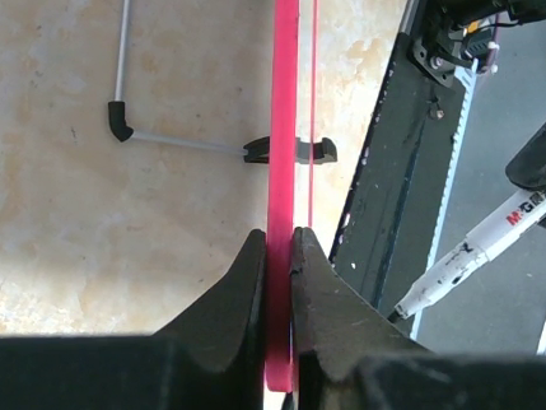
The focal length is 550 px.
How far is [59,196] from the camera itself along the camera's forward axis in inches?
12.88

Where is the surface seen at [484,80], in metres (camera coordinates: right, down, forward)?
(0.249, -0.146, 0.634)

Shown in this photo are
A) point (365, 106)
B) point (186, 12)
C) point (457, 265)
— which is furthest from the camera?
point (365, 106)

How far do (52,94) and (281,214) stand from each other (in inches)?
9.66

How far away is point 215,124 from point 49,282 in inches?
6.12

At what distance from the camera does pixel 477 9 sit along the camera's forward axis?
541mm

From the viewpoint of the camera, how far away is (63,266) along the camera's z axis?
32.7 centimetres

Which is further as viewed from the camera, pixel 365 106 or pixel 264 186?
pixel 365 106

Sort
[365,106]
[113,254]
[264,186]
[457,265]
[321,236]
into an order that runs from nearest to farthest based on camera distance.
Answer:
[457,265], [113,254], [264,186], [321,236], [365,106]

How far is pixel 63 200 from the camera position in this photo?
1.078 feet

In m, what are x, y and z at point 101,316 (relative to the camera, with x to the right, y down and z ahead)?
(-0.104, 0.067, 0.341)

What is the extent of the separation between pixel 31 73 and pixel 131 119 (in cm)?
6.6

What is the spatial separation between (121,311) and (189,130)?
0.422 ft

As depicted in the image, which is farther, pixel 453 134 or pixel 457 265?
pixel 453 134

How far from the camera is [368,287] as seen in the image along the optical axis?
0.491m

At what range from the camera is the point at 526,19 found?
1.654 feet

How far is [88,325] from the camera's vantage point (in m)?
0.336

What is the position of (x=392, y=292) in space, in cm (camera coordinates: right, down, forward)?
(11.0, 7.9, 50.7)

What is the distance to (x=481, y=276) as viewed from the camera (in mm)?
602

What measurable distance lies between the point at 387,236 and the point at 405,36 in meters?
0.205

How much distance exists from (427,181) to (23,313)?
15.28 inches

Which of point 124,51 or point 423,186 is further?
point 423,186

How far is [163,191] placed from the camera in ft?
1.215
